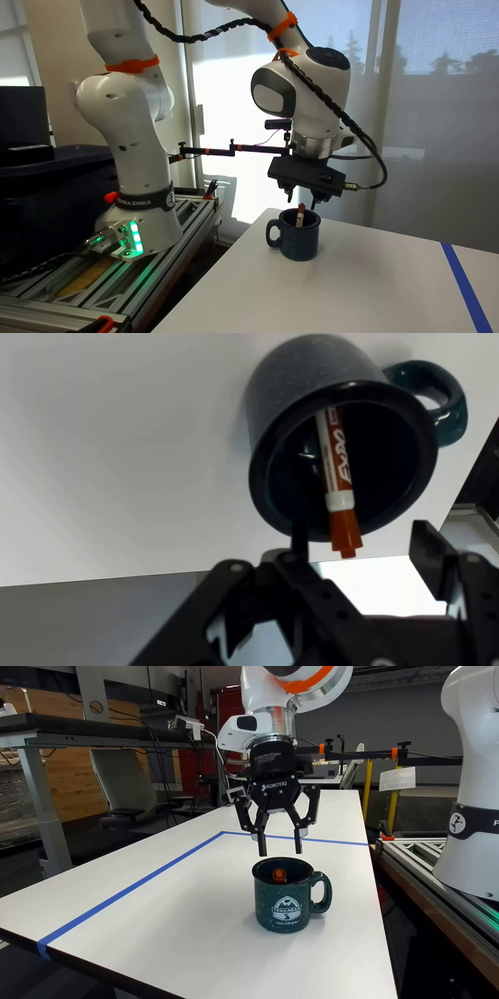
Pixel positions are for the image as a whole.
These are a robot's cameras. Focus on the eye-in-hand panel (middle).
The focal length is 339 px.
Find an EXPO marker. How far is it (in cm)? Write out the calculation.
Pixel: (338, 473)
Endpoints: (325, 485), (352, 480)
Size in pixels = sqrt((352 - 325)^2 + (485 - 480)^2) = 27 px
True size ≈ 1.5 cm
Depth = focal length * true size / size in pixels = 339 * 1.5 / 27 = 18.8 cm
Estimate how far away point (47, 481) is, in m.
0.245
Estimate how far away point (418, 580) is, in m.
1.079
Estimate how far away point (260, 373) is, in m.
0.206
